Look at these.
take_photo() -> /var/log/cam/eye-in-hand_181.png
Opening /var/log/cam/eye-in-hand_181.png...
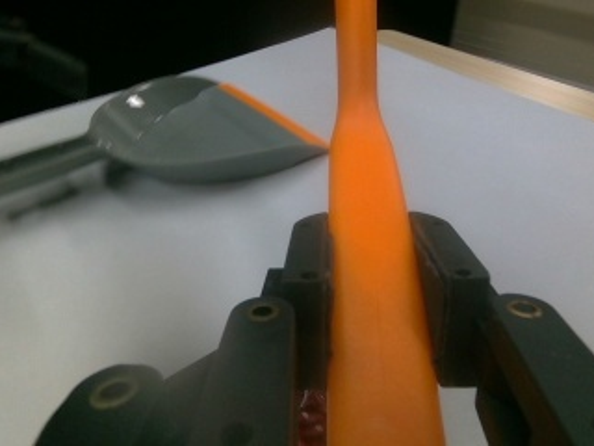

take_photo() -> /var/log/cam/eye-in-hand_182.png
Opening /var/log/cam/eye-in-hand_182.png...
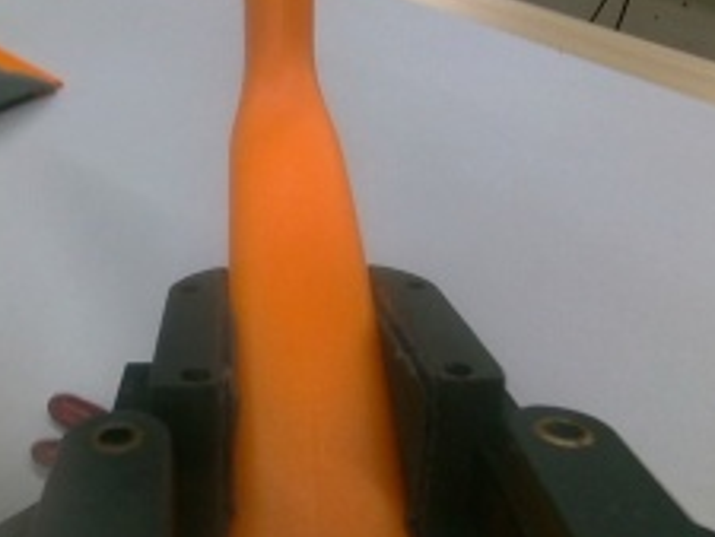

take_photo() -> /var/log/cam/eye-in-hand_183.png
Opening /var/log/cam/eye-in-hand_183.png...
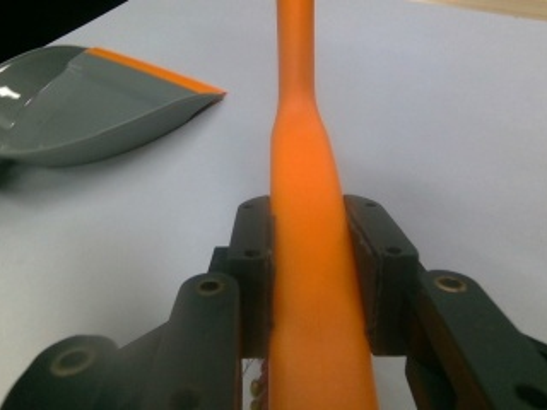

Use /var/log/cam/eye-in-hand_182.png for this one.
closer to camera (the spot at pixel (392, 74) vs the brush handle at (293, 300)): The brush handle at (293, 300)
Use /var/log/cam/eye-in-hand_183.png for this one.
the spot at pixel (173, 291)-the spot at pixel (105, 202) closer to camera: The spot at pixel (173, 291)
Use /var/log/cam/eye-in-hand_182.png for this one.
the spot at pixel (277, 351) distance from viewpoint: 88 mm
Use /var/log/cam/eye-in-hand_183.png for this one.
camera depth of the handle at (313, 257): 88 mm
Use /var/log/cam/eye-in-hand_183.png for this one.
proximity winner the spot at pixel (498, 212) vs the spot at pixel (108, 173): The spot at pixel (498, 212)
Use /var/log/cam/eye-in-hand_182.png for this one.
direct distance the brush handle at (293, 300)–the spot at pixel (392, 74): 243 mm
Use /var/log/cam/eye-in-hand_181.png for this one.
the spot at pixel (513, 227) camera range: 237 mm
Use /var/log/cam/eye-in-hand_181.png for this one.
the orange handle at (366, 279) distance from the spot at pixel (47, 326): 206 mm
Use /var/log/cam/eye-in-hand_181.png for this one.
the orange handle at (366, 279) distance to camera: 86 mm
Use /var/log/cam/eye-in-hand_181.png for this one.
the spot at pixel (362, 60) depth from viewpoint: 120 mm
